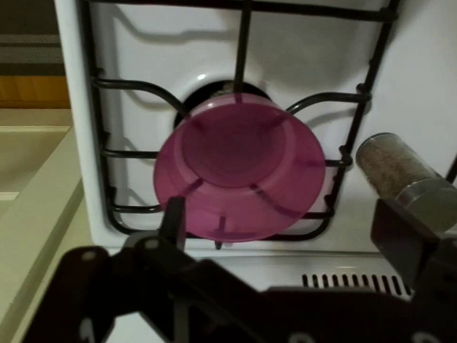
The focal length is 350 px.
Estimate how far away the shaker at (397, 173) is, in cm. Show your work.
Actual size ≈ 9.8 cm
Endpoints: (362, 142), (454, 224)
Size in the image = √((454 − 362)² + (224 − 142)²) = 123 px
Depth = focal length × actual size ÷ size in the image = 350 × 9.8 ÷ 123 = 27.9 cm
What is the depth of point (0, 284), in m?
0.43
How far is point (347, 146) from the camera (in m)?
0.32
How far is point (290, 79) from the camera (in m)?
0.30
